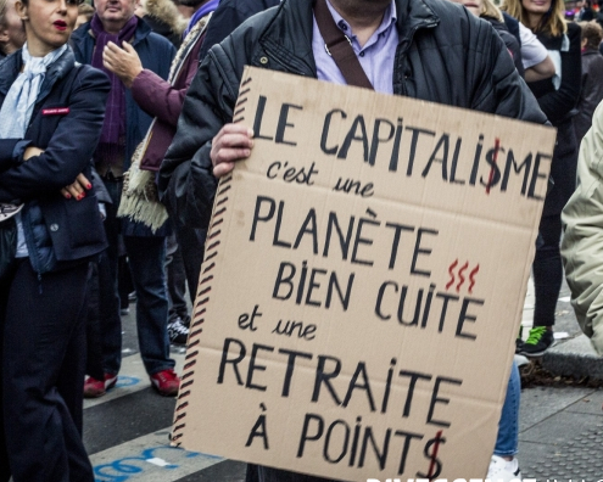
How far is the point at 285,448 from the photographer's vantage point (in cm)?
260

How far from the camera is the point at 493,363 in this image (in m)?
2.53

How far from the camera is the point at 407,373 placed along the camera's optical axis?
2.54 metres

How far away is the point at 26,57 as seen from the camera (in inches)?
166

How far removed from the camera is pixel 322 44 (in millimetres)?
3021

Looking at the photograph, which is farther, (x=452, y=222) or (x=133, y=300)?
(x=133, y=300)

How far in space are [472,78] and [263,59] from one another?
1.86 feet

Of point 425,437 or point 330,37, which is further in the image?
point 330,37

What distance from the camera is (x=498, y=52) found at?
305cm

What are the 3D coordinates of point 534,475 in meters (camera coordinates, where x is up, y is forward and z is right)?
(-0.97, 4.58, 0.96)

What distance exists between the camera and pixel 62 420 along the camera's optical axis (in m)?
4.06

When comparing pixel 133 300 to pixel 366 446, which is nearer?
pixel 366 446

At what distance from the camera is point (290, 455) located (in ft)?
8.53

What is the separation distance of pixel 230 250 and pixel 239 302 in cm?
12

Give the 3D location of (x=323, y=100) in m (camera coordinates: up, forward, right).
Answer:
(0.33, 2.61, 0.05)

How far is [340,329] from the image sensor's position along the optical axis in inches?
101

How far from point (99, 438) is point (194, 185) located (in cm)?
275

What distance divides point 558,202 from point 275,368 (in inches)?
156

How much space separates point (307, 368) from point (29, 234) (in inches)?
68.3

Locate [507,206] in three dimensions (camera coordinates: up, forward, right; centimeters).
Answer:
(8, 255, 47)

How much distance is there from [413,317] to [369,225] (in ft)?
0.77

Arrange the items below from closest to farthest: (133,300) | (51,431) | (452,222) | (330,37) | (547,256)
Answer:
(452,222) < (330,37) < (51,431) < (547,256) < (133,300)

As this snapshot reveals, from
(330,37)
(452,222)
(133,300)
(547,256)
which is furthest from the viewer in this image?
(133,300)
